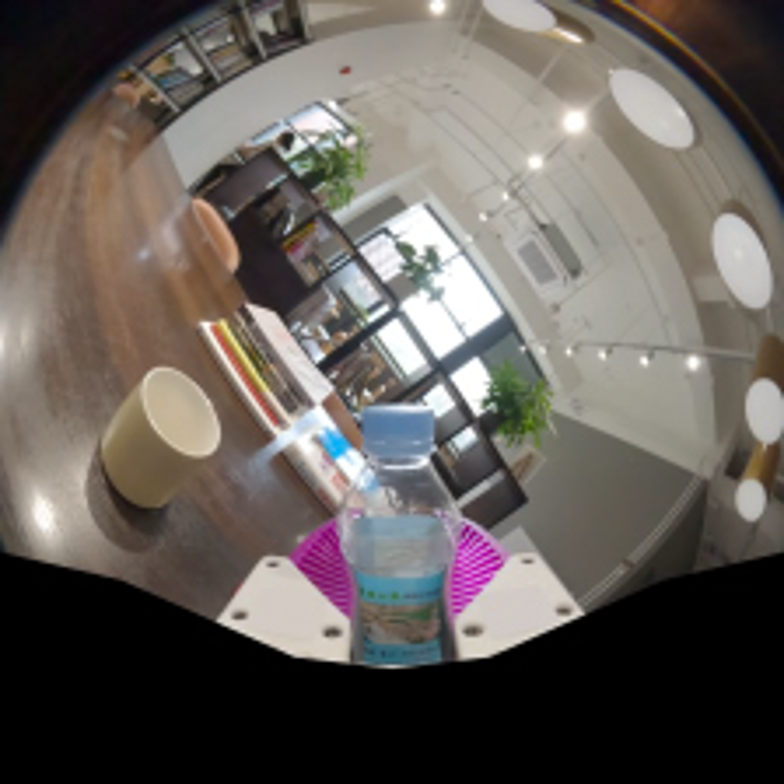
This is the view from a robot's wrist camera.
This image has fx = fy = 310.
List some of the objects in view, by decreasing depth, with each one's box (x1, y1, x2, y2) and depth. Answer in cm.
- white ceiling air conditioner: [504, 234, 570, 301]; 326.5 cm
- green potted plant: [483, 360, 553, 448]; 186.8 cm
- green potted plant: [396, 242, 444, 301]; 177.8 cm
- green potted plant: [294, 126, 371, 210]; 150.4 cm
- orange chair: [192, 200, 242, 273]; 81.0 cm
- book: [238, 304, 332, 406]; 56.6 cm
- book: [284, 420, 364, 511]; 54.3 cm
- book: [228, 315, 301, 416]; 51.2 cm
- book: [196, 322, 276, 438]; 44.8 cm
- beige cup: [102, 368, 220, 508]; 16.1 cm

